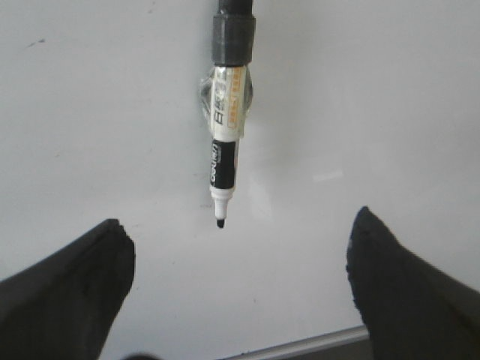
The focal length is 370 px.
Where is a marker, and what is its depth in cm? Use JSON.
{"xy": [230, 93], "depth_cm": 18.5}
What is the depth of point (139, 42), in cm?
19.1
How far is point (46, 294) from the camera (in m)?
0.073
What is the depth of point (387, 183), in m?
0.256
